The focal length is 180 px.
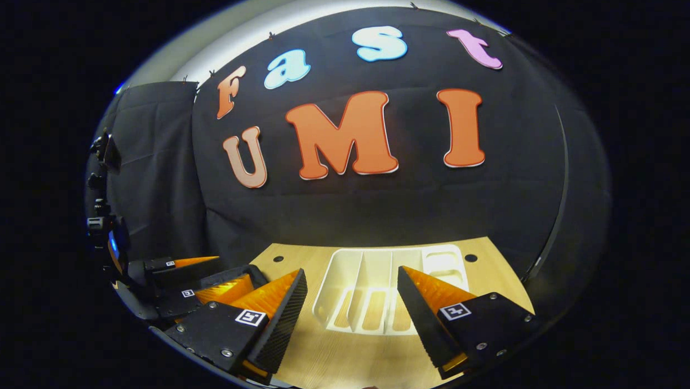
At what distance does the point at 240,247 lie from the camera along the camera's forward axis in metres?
1.015

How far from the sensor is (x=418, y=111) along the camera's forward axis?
467 millimetres

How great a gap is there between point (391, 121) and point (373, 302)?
25.07 inches

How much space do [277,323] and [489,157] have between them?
2.261 feet

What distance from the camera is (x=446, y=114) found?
0.441 m

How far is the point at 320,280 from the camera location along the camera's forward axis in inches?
23.69

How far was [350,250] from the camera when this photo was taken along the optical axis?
1.589 ft

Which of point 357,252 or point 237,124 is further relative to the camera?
point 237,124

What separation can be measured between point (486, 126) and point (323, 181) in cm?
64.5

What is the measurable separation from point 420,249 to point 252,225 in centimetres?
90.1

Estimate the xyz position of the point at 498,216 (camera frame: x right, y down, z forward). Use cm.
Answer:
(61.5, 9.2, 51.5)

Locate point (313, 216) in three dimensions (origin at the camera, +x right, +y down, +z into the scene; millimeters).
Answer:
(-140, 110, 767)

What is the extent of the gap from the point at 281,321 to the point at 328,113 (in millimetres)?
622

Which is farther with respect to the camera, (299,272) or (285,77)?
(285,77)

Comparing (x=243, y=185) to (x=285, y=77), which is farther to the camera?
(x=243, y=185)

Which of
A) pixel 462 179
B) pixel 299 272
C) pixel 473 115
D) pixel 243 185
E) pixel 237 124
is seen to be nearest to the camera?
pixel 299 272

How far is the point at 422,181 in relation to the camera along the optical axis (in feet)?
1.846

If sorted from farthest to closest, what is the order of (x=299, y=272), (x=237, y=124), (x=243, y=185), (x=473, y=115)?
1. (x=243, y=185)
2. (x=237, y=124)
3. (x=473, y=115)
4. (x=299, y=272)

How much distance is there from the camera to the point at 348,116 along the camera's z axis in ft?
1.761

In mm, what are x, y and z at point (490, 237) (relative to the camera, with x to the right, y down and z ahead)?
(633, 204, 560)

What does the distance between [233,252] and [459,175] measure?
133.2 centimetres

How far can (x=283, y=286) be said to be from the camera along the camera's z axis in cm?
11.0

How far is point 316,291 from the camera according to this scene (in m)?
0.541
